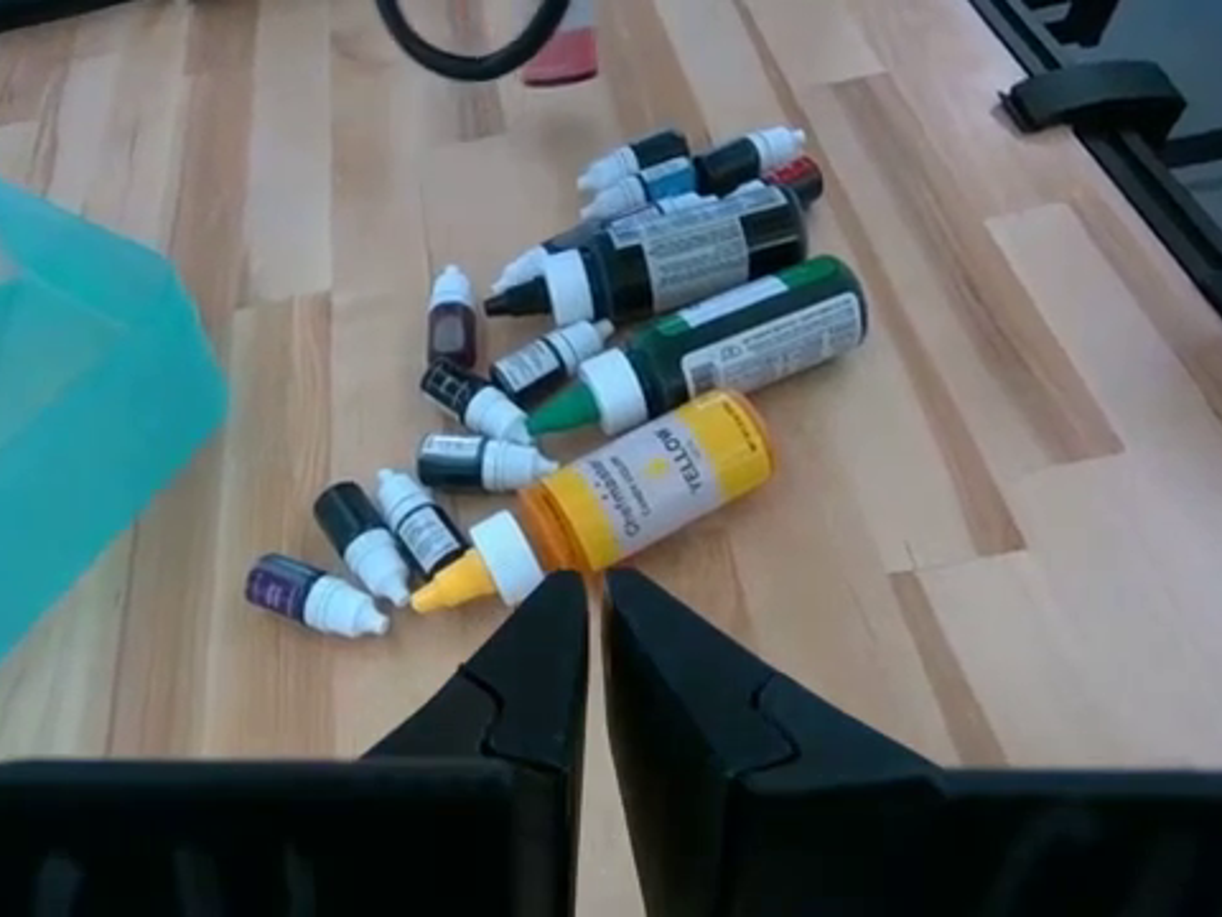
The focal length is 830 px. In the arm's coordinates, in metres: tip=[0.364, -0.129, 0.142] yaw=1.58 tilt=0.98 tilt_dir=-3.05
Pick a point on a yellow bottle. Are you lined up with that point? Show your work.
Yellow bottle: pixel (645, 485)
Where the gripper would land if lowered vertically: (627, 843)
Gap right in the picture ≈ 0.014 m
Gap up in the picture ≈ 0.092 m
Picture right, in the arm's axes = (cos(yaw), sin(yaw)) = (cos(1.58), sin(1.58)) = (-0.009, 1.000)
Picture up, in the arm's axes = (-sin(yaw), cos(yaw)) = (-1.000, -0.009)
Move = gap right * picture right + gap up * picture up = 0.014 * (-0.009, 1.000) + 0.092 * (-1.000, -0.009) = (-0.092, 0.013) m
Goal = tip + move = (0.364, -0.129) + (-0.092, 0.013) = (0.272, -0.116) m
Length of the move = sqrt((-0.092)^2 + 0.013^2) = 0.093 m
Lined up (within 0.02 m)? 0.093 >= 0.02, so no
